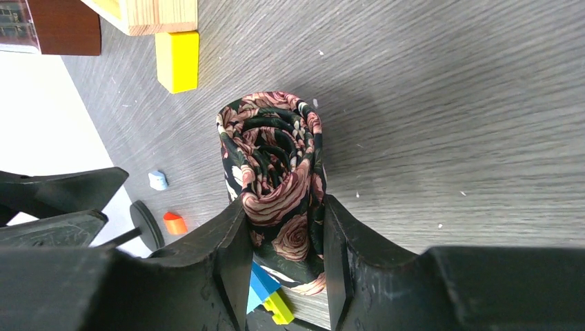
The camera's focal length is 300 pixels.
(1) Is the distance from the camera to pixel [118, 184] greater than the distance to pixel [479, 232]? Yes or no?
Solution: Yes.
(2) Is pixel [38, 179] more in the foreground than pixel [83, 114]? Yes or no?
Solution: Yes.
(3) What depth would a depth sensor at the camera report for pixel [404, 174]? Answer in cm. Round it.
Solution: Approx. 16 cm.
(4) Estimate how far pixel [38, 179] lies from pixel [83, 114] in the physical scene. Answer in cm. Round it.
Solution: Approx. 50 cm.
